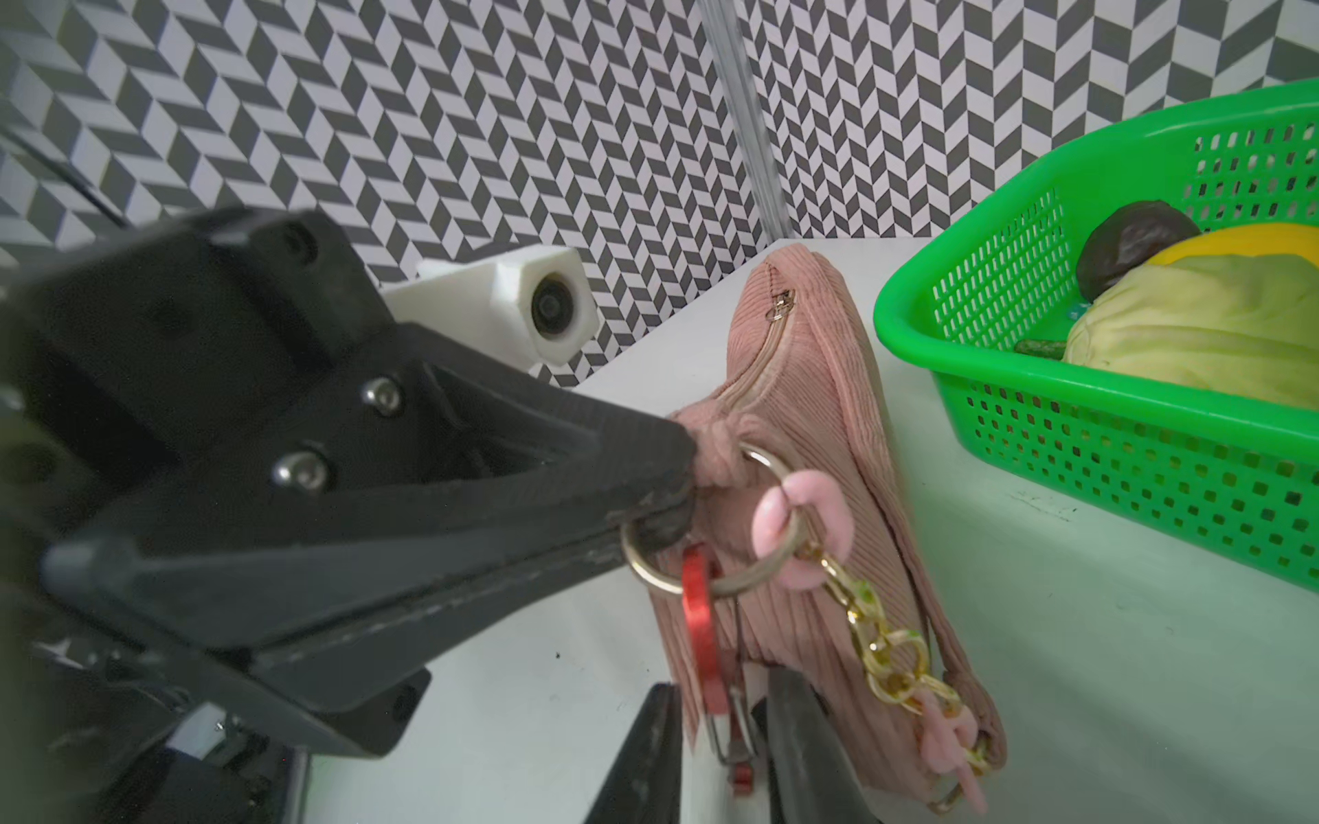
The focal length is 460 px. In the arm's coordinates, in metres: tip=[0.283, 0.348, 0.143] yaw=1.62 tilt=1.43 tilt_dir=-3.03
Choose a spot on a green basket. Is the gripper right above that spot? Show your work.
Green basket: at (1070, 385)
Where the gripper would land: (704, 690)
Offset right in the picture ≈ 0.130 m
Offset up in the picture ≈ 0.099 m
Picture right, in the arm's axes = (cos(yaw), sin(yaw)) = (cos(1.62), sin(1.62)) = (-0.049, 0.999)
Picture up, in the arm's axes = (-sin(yaw), cos(yaw)) = (-0.999, -0.049)
Move = offset right × picture right + offset up × picture up = 0.130 × (-0.049, 0.999) + 0.099 × (-0.999, -0.049) = (-0.105, 0.125) m
Goal = tip + move = (0.283, 0.348) + (-0.105, 0.125) = (0.178, 0.473) m
Length of the move = √((-0.105)² + 0.125²) = 0.163 m
Lined up (within 0.02 m)? 0.163 ≥ 0.02, so no
